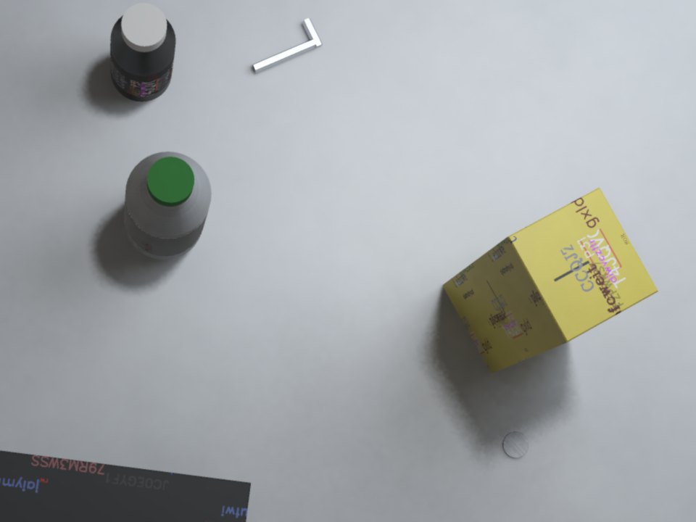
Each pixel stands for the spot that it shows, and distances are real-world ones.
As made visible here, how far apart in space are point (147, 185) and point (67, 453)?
0.218m

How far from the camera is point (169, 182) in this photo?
3.287 feet

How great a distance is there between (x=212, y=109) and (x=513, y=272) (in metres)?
0.289

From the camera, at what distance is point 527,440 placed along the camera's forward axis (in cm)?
114.7

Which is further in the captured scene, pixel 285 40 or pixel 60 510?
pixel 285 40

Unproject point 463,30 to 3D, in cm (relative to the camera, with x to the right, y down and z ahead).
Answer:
(8.8, -17.5, 119.5)

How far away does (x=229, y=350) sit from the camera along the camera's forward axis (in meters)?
1.128

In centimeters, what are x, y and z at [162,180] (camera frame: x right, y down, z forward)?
(-11.8, -5.1, 100.1)

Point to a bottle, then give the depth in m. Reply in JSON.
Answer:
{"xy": [166, 204], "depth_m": 1.007}

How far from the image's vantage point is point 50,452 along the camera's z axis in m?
1.098

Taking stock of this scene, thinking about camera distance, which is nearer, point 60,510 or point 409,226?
point 60,510

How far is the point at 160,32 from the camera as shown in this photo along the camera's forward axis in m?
1.044

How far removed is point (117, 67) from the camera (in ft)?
3.578

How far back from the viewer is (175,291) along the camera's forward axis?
3.706 ft

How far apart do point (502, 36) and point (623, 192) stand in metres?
0.150

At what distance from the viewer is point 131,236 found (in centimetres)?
110.8

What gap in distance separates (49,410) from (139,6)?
11.36 inches

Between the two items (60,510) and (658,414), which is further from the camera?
(658,414)
